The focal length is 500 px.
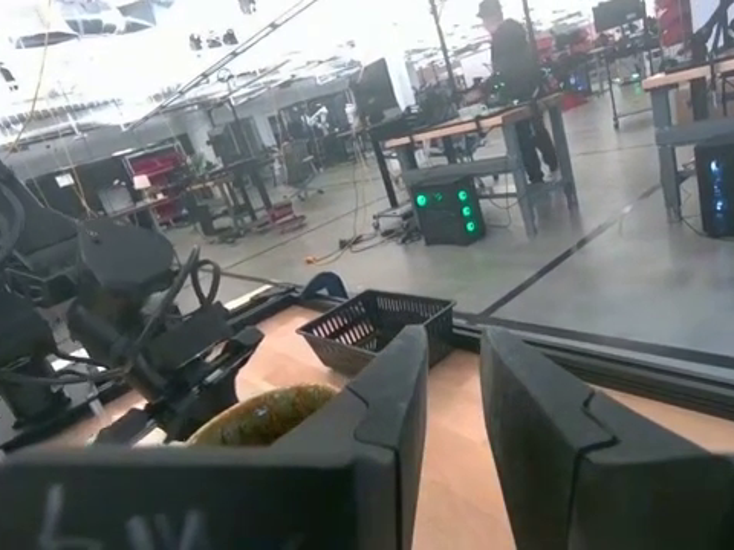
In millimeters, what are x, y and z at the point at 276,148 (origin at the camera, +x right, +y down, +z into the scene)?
(-904, -1272, 5026)

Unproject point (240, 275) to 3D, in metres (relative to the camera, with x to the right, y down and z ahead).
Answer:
(-1.063, 0.005, 4.288)

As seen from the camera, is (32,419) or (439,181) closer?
(32,419)

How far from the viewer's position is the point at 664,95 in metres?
2.89

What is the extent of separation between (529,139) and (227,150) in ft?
9.48

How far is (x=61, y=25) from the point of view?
4325 millimetres

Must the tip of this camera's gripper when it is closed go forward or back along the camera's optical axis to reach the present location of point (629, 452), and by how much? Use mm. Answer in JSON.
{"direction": "back", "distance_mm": 53}

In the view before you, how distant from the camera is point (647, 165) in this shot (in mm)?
3711

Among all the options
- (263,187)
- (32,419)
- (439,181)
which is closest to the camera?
(32,419)

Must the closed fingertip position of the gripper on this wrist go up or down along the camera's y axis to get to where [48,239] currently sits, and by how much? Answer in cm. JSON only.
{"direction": "up", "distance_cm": 5.0}

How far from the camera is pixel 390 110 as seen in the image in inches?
169.36

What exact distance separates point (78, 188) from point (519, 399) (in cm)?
523.5

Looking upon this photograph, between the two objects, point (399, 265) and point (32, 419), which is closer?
point (32, 419)

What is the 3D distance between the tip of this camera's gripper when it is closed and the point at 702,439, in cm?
28.7

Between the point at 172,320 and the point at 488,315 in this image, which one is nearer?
the point at 172,320

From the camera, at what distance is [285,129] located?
5.00m

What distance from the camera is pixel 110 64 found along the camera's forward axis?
449.4 centimetres

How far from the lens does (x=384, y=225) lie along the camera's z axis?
4.67 m

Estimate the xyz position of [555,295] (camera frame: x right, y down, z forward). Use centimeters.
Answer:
(100.4, 10.9, 254.8)

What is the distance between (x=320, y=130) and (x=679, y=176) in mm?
3327

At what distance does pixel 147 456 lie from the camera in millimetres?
36

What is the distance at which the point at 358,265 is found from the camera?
13.930 ft

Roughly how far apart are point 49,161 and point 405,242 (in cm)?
320.0

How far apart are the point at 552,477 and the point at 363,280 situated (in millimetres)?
3845

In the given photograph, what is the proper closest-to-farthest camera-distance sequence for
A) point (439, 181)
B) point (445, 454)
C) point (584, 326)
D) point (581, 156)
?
point (445, 454) → point (584, 326) → point (439, 181) → point (581, 156)

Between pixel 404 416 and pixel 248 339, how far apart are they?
459 mm

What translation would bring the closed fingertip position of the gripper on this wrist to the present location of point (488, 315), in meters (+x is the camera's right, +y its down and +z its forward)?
(0.634, 0.198, 2.486)
